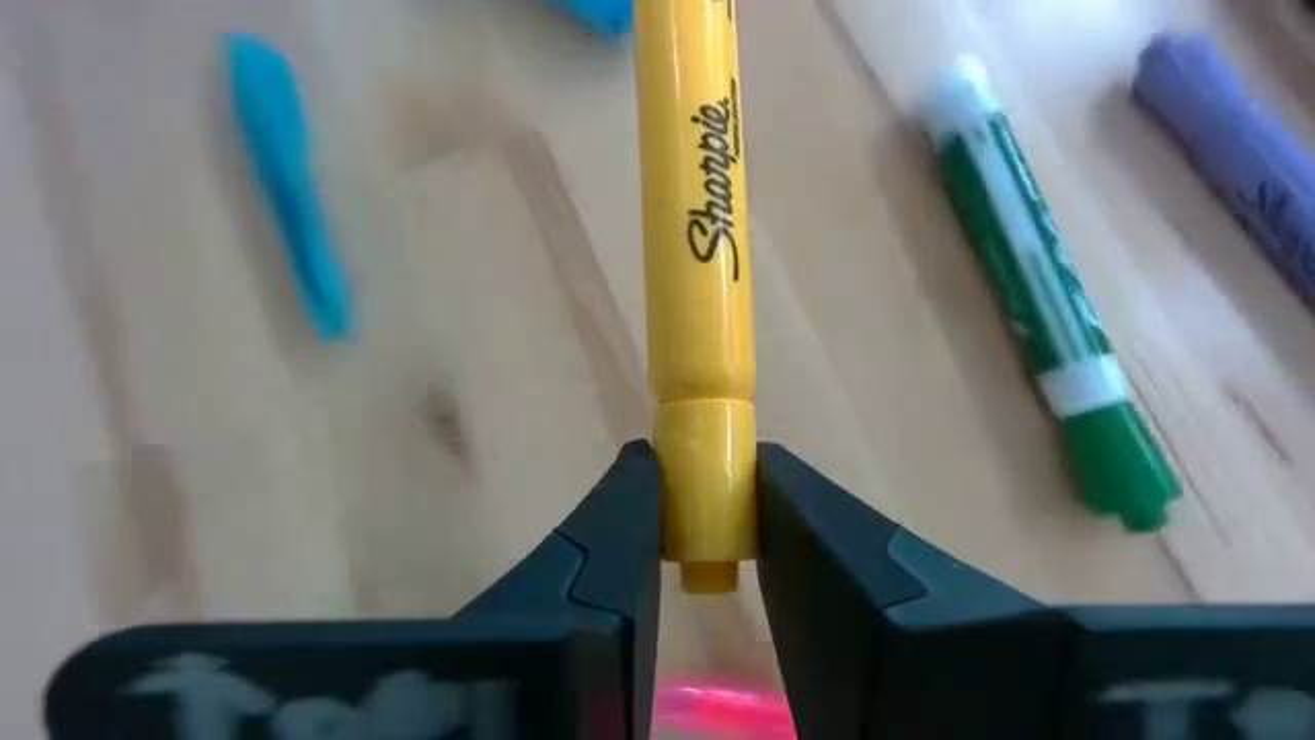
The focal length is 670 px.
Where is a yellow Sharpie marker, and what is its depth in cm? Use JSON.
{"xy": [695, 227], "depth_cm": 10.4}
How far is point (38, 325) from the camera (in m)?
0.16
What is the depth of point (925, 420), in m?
0.16
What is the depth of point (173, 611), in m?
0.14
